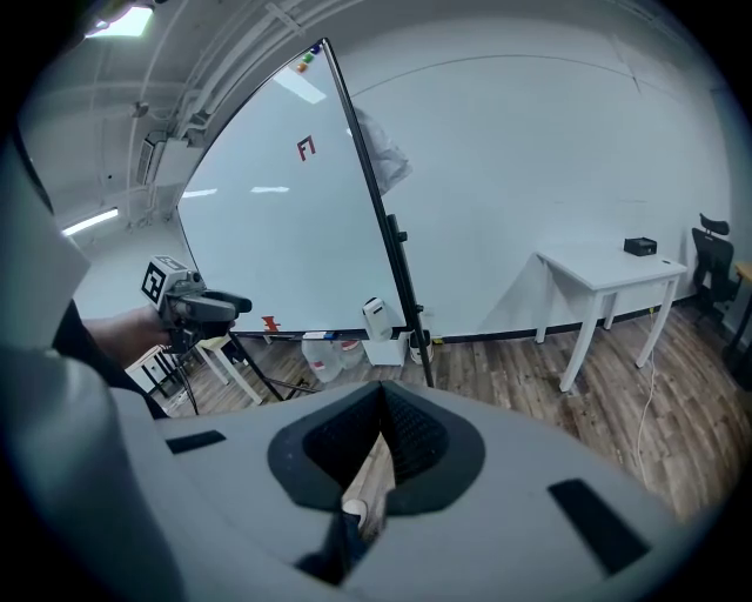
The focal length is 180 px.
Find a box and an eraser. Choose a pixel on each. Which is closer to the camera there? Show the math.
Box: at (385, 350), depth ≈ 147.1 cm
Eraser: at (376, 314), depth ≈ 47.2 cm
Depths: 47.2 < 147.1
Closer to the camera: eraser
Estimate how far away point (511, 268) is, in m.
1.12
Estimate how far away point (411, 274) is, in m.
1.38
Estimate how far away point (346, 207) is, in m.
0.42
